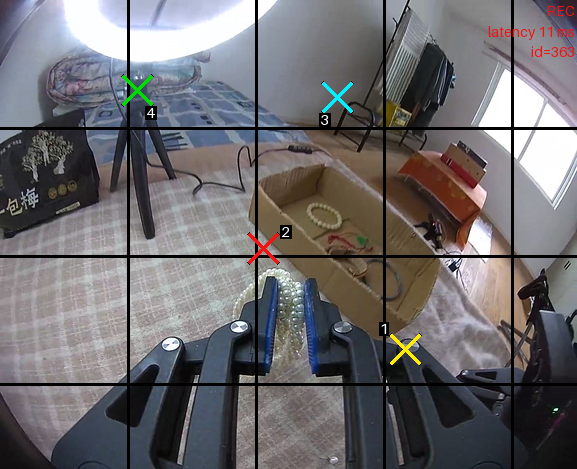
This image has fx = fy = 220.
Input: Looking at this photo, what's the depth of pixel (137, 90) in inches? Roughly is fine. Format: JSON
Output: {"result_in": 7}
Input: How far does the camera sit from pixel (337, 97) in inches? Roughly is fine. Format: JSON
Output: {"result_in": 72}
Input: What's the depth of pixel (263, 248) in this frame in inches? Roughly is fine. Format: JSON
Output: {"result_in": 11}
